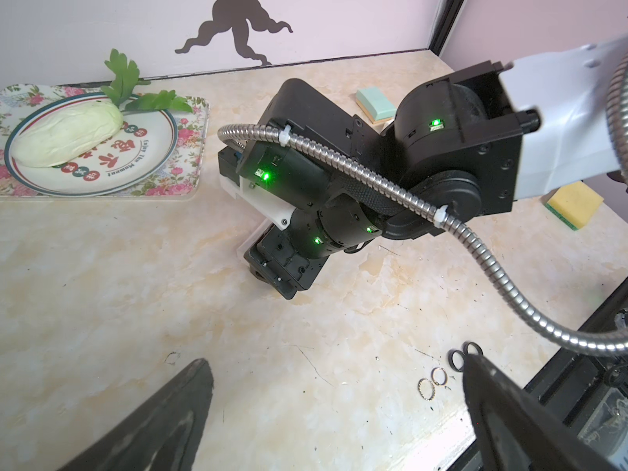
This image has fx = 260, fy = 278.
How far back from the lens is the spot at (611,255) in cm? about 42.7 cm
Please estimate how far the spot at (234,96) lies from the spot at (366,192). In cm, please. about 46.3 cm
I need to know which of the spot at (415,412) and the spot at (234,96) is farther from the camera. the spot at (234,96)
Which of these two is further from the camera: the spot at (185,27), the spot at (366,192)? the spot at (185,27)
